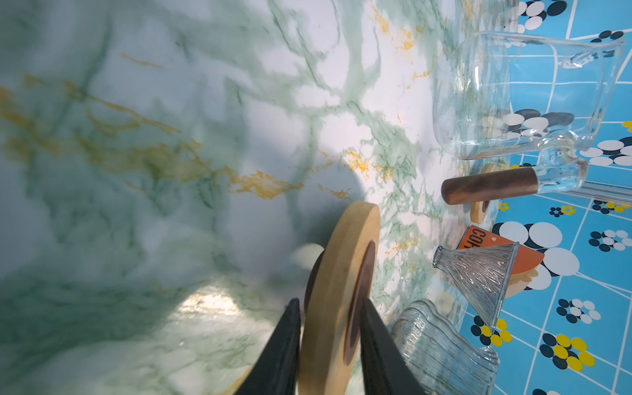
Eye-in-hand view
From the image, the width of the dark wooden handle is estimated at 2.1cm.
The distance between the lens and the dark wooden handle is 17.2cm.
